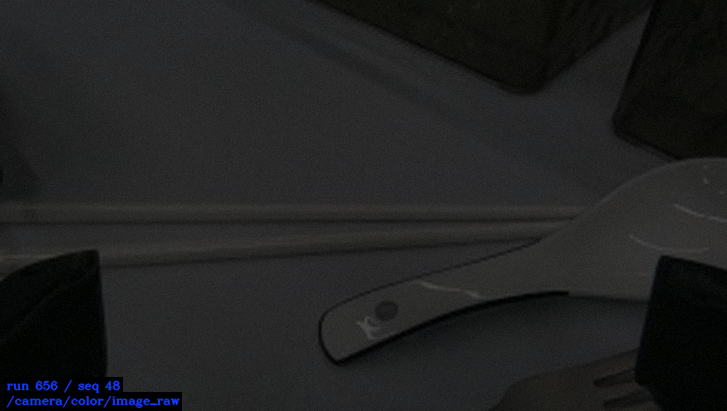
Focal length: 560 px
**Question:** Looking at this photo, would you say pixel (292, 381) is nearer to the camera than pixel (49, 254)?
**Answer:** yes

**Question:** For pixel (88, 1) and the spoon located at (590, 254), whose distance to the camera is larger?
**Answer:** pixel (88, 1)

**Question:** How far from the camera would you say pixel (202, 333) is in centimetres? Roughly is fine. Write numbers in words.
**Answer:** sixteen centimetres

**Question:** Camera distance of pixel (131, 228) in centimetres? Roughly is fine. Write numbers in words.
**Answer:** twenty centimetres

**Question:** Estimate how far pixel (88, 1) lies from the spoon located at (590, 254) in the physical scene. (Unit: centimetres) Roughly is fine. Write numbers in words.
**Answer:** thirty centimetres

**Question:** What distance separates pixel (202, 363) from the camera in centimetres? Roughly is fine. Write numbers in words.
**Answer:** sixteen centimetres

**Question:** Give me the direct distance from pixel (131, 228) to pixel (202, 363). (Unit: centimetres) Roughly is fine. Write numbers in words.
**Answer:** seven centimetres

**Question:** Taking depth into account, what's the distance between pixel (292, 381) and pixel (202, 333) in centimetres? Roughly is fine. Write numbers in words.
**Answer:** three centimetres

